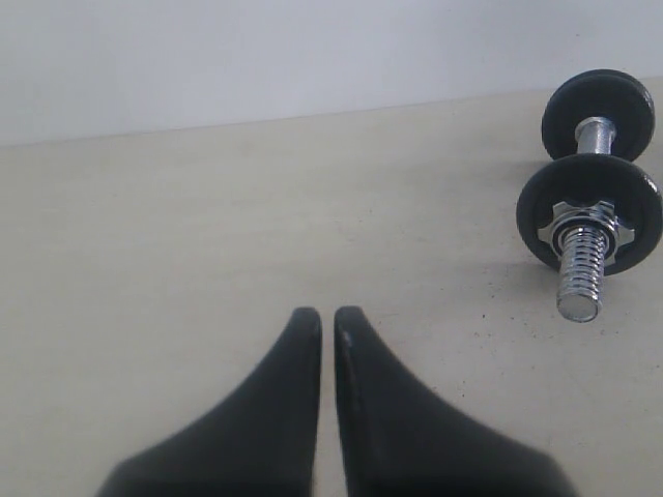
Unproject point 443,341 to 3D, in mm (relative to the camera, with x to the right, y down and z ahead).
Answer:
(77, 78, 345)

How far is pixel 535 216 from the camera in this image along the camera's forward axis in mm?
351

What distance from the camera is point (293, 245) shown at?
0.44 m

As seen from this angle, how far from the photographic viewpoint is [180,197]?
0.52 meters

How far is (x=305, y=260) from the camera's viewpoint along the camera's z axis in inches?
16.79

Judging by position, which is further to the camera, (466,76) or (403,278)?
(466,76)

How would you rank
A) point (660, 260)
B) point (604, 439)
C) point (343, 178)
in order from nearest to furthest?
point (604, 439) → point (660, 260) → point (343, 178)

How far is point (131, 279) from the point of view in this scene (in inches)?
16.70

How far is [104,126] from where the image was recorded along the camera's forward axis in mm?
647

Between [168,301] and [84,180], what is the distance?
0.25 m

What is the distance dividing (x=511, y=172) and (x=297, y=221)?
22.1cm

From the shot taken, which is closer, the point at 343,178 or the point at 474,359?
the point at 474,359

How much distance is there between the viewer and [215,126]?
657 mm

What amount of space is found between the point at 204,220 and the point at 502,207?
0.28 m

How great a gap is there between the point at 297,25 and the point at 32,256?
1.200ft

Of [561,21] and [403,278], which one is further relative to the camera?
[561,21]

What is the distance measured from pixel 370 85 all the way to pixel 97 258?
0.38 metres

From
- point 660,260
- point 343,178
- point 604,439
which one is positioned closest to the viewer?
point 604,439

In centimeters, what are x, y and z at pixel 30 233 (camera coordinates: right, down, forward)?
(-28.4, 0.8, 49.0)

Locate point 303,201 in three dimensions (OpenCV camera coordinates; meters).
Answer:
(-0.026, -0.024, 0.500)

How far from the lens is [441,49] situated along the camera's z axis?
620mm

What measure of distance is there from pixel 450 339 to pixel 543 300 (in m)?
0.08

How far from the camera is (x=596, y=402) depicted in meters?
0.30
